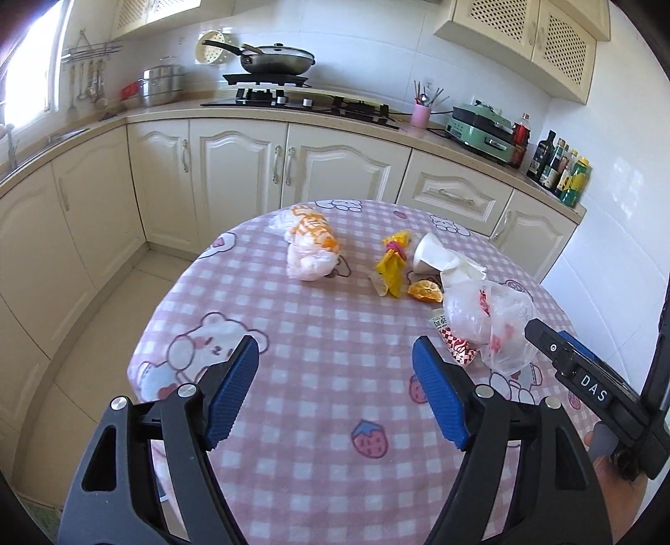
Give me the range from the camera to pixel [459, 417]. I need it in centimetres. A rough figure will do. 7 cm
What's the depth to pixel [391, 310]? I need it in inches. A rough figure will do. 10 in
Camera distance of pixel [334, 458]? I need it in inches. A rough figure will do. 6 in
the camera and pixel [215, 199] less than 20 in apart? no
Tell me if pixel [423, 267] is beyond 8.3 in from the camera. yes
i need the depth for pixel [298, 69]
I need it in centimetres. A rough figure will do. 84 cm
